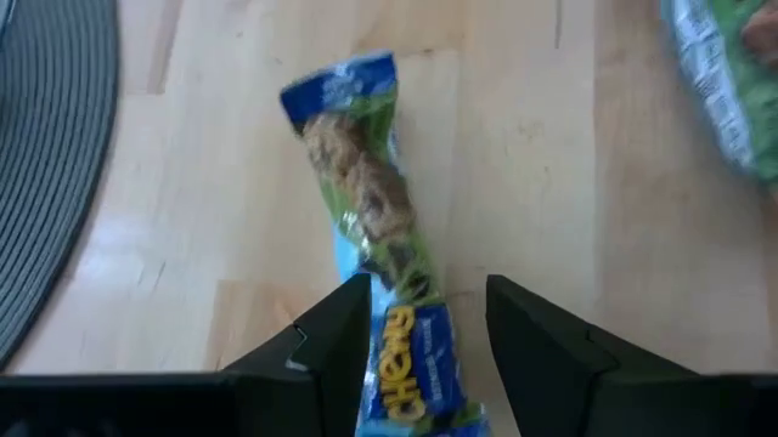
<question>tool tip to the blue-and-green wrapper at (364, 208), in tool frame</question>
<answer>left: 1.9 cm, up: 1.7 cm and forward: 2.1 cm</answer>
